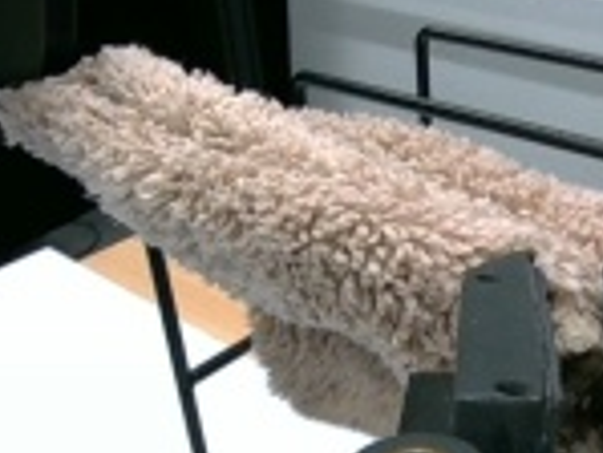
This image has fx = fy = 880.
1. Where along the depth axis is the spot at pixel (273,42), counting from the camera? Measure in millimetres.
1722 mm
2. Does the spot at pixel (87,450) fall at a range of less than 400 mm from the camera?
no
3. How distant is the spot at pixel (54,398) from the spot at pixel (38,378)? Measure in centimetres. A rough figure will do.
3 cm
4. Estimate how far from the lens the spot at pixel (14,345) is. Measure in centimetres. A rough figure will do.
63 cm
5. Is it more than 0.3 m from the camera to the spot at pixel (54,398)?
yes
